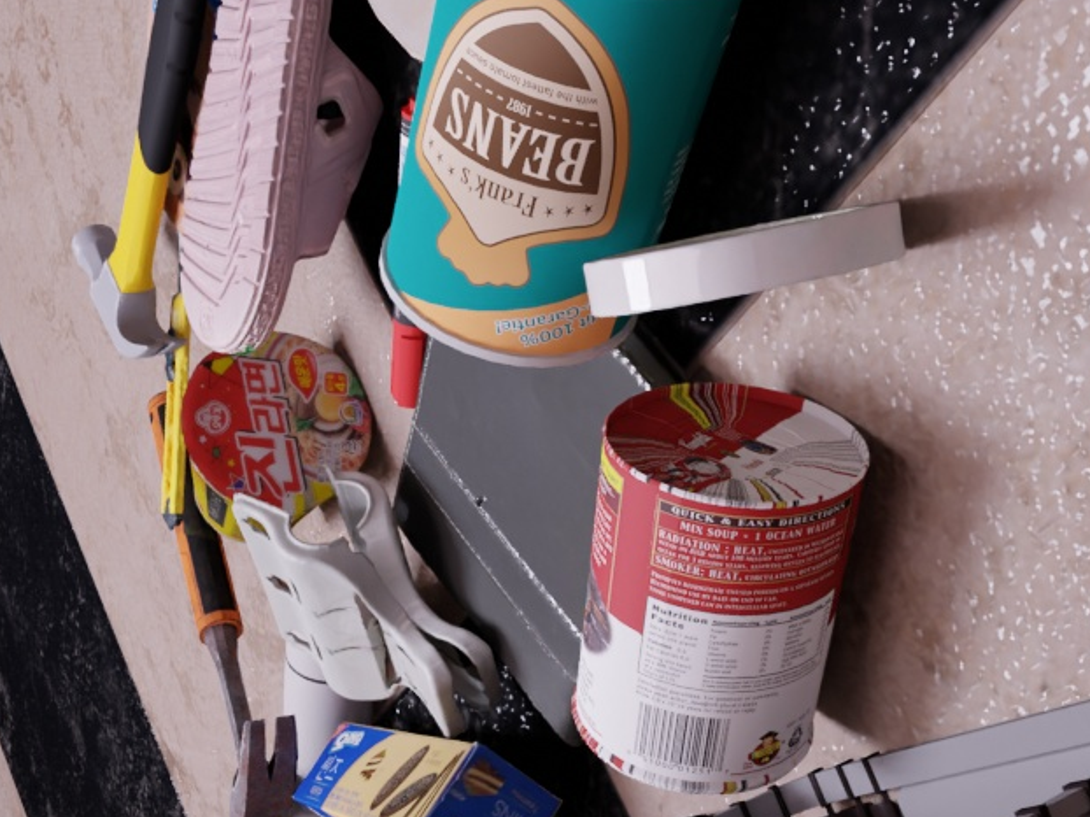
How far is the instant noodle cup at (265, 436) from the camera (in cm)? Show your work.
Endpoints: (294, 334), (295, 521)
Physical size ≈ 10.3 cm
Size in the image = √((295 − 294)² + (521 − 334)²) = 187 px
Focal length ≈ 1610 px
Depth = focal length × physical size ÷ size in the image = 1610 × 10.3 ÷ 187 = 88.7 cm
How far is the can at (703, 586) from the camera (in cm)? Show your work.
Endpoints: (742, 384), (697, 793)
Physical size ≈ 14.2 cm
Size in the image = √((742 − 697)² + (793 − 384)²) = 411 px
Depth = focal length × physical size ÷ size in the image = 1610 × 14.2 ÷ 411 = 55.6 cm
